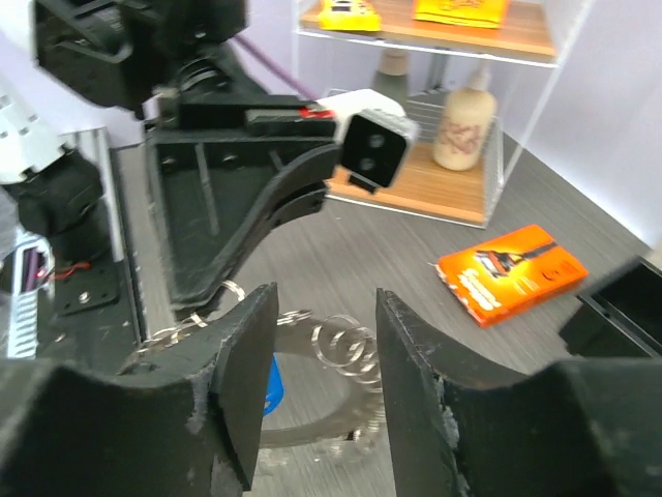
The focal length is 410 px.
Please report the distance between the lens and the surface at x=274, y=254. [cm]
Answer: Depth: 55.5 centimeters.
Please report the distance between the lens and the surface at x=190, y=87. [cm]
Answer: Depth: 22.9 centimeters.
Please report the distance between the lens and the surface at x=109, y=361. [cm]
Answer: Depth: 43.7 centimeters.
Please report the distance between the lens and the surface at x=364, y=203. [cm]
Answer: Depth: 63.4 centimeters.
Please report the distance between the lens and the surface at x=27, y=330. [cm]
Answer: Depth: 45.5 centimeters.
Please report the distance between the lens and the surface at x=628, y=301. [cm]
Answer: Depth: 49.9 centimeters.
